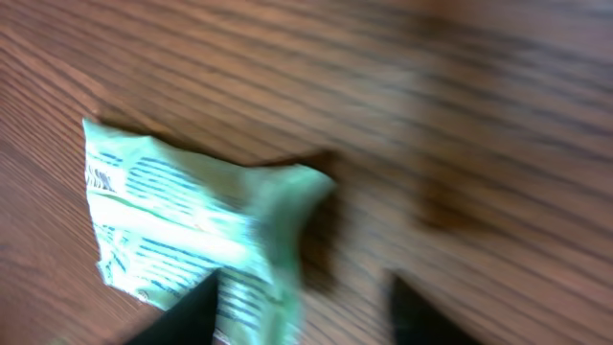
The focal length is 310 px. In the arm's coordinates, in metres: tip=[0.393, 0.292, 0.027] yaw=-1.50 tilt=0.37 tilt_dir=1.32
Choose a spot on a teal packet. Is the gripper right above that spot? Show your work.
Teal packet: at (194, 215)
Spot straight below the gripper: (332, 235)
Gap right in the image ≈ -0.054 m
Gap up in the image ≈ 0.006 m
Image right, in the arm's axes = (cos(yaw), sin(yaw)) = (cos(-1.50), sin(-1.50)) = (0.071, -0.997)
Image up, in the arm's axes = (-sin(yaw), cos(yaw)) = (0.997, 0.071)
Move = gap right × image right + gap up × image up = -0.054 × (0.071, -0.997) + 0.006 × (0.997, 0.071) = (0.002, 0.054) m
Target = tip + move = (0.393, 0.292) + (0.002, 0.054) = (0.395, 0.346) m
Length of the move = √(0.002² + 0.054²) = 0.054 m
Lined up (within 0.02 m)? 0.054 ≥ 0.02, so no
